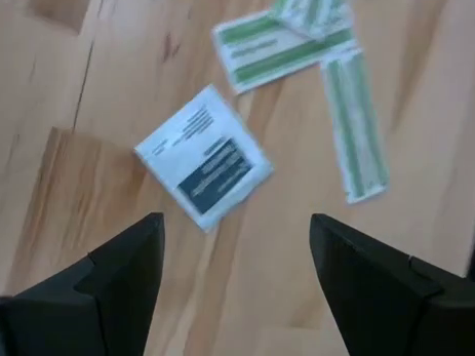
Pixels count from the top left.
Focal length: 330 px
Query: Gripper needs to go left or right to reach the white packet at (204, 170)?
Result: left
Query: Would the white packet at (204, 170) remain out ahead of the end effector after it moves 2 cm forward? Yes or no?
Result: Yes.
